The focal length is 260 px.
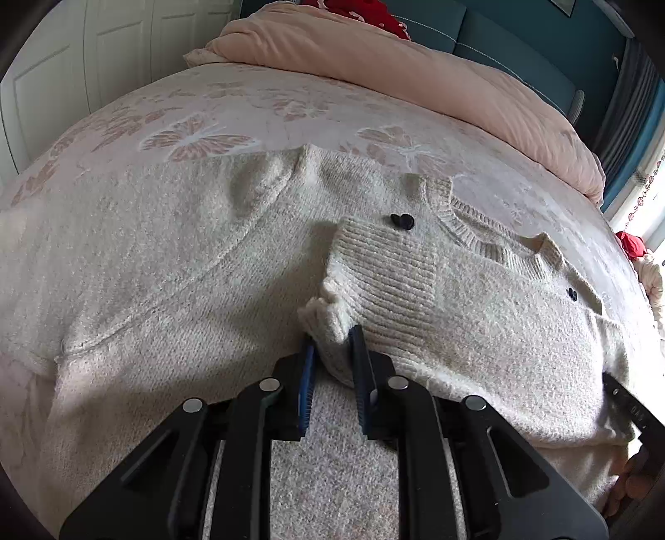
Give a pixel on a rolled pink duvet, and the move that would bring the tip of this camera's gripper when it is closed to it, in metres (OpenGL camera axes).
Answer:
[374, 54], offset (0.104, 0.559, -0.319)

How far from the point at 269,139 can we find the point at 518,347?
0.284m

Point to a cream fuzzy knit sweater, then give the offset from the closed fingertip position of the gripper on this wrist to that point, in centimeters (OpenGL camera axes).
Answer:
(174,258), offset (-8.7, 4.2, 0.7)

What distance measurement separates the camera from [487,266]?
168 mm

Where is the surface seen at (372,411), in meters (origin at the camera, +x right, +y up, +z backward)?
(0.013, -0.044, -0.071)

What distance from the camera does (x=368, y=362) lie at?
9.2 centimetres

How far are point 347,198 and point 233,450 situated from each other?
0.549 ft

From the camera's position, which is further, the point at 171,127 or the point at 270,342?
the point at 171,127

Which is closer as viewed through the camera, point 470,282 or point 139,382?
point 139,382

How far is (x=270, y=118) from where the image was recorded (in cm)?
27.0

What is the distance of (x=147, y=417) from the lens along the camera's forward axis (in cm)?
7.3

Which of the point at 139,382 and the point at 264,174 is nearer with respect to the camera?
the point at 139,382

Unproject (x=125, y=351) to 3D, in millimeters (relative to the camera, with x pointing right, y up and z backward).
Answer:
(-95, -38, -86)

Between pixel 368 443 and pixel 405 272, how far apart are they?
9.6 centimetres

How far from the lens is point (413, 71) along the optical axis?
46.7 cm

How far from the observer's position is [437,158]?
305mm

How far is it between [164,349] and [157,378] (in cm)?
1.4

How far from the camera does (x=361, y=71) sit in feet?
1.572

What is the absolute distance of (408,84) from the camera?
0.491 meters
